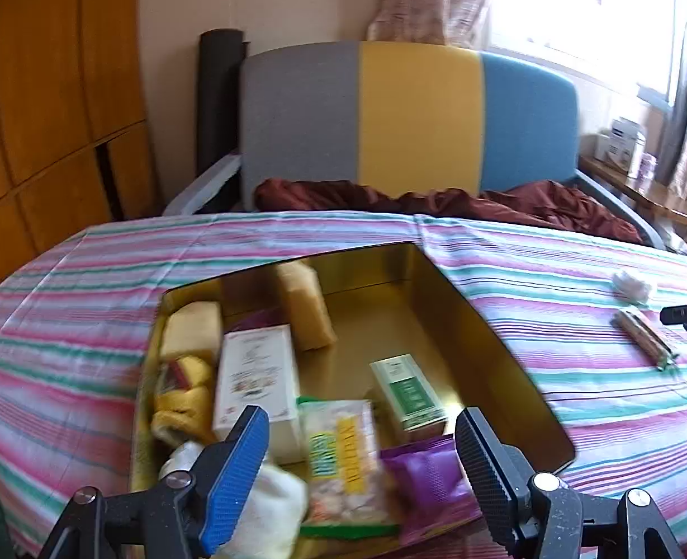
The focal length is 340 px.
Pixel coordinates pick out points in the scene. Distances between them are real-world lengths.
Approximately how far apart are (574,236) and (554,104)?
688 mm

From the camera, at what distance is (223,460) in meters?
0.080

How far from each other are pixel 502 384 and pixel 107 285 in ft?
1.742

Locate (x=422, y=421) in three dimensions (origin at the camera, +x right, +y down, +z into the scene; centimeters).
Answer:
(5.2, 9.3, 20.8)

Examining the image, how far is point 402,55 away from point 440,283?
90.8 cm

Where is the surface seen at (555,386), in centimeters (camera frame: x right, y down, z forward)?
(19.6, 9.4, 26.2)

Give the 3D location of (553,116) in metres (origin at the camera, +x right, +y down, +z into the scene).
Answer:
(0.685, -0.572, 0.904)

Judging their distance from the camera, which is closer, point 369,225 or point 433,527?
point 433,527

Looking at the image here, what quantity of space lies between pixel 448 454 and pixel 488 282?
0.879 ft

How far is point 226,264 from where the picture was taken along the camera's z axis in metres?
0.452

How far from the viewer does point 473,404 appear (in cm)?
25.8

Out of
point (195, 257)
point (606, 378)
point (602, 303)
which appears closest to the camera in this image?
point (606, 378)

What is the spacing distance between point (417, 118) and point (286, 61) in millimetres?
451

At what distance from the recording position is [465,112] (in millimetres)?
927

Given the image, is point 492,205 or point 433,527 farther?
point 492,205

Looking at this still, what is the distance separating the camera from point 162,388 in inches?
8.82

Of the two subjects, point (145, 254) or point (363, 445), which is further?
point (145, 254)

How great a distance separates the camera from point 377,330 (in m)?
0.335

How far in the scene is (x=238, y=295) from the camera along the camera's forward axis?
0.351 m

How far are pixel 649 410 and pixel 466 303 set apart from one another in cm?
23.4

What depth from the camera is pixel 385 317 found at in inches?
13.79

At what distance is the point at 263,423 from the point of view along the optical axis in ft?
0.363

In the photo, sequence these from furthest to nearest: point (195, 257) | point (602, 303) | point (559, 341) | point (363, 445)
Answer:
point (195, 257) > point (602, 303) > point (559, 341) > point (363, 445)
